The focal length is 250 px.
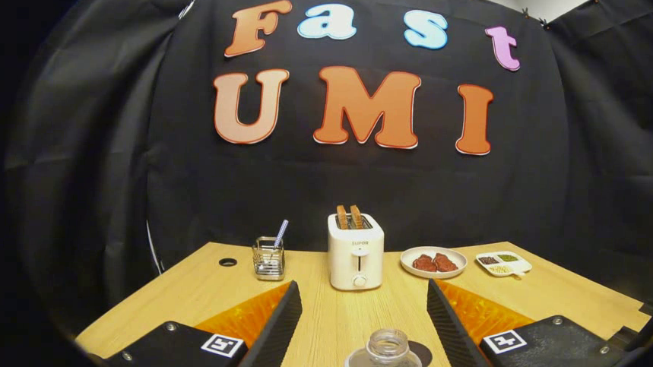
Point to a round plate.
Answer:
(433,262)

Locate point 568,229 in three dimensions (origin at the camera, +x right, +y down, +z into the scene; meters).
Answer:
(1.112, 0.259, 0.731)

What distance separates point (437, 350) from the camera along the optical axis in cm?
27.8

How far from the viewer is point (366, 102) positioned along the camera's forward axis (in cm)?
76.7

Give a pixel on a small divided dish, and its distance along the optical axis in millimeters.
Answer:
(503, 264), 530 millimeters

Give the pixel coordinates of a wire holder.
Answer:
[268, 257]

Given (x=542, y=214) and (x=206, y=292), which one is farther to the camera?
(x=542, y=214)

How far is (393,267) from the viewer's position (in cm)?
59.9

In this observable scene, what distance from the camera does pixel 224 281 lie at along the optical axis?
495mm

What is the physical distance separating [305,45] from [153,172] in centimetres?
79.3

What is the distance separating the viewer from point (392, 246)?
0.80 meters

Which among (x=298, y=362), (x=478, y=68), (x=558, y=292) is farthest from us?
(x=478, y=68)

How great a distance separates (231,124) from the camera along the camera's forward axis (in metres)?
0.80

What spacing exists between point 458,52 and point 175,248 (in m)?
1.44

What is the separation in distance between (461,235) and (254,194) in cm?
75.2

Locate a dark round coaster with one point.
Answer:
[421,354]

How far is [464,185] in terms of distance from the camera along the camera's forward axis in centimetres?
78.3

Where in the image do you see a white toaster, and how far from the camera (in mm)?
[355,251], 467 mm

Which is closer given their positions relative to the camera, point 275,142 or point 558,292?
point 558,292

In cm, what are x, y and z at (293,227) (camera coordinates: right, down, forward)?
(-11.4, 16.7, 81.5)

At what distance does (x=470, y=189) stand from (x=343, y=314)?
669mm

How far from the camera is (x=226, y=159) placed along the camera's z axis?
0.82 metres
